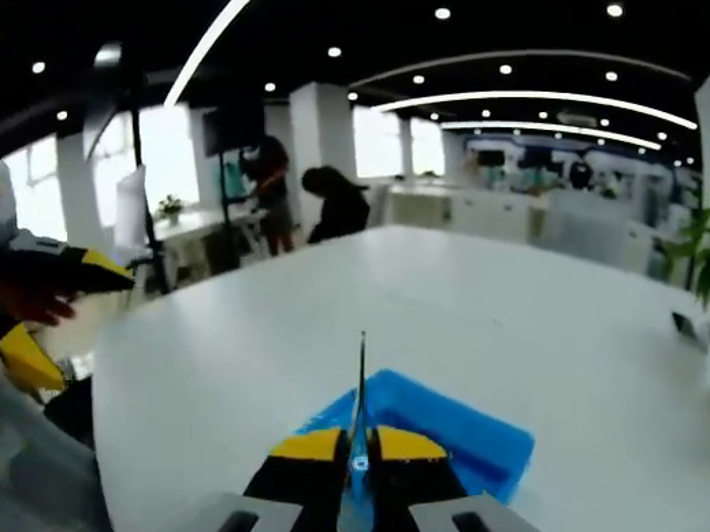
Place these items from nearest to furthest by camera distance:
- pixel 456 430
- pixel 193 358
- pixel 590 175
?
1. pixel 456 430
2. pixel 193 358
3. pixel 590 175

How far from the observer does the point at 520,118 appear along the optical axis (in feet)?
13.735

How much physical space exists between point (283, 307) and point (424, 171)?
563.5cm

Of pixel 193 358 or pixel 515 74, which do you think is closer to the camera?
pixel 193 358

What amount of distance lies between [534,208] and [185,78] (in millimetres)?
4083

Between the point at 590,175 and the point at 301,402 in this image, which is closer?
the point at 301,402

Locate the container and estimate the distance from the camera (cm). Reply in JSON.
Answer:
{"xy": [461, 436], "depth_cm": 22.5}

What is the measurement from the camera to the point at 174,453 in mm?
223

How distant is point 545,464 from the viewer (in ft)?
0.611

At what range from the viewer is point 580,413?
0.230 m

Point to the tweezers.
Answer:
(360,375)

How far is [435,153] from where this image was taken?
17.948 feet

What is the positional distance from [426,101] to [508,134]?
1.618 metres

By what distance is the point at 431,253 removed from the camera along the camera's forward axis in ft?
2.738

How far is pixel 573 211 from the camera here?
1.176 metres

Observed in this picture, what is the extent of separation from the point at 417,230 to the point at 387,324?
725mm

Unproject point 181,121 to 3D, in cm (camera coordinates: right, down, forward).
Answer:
(-262.3, -226.4, 346.2)

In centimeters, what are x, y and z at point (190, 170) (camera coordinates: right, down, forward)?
(-249.9, -150.9, 378.7)

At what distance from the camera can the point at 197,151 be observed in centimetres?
378.4
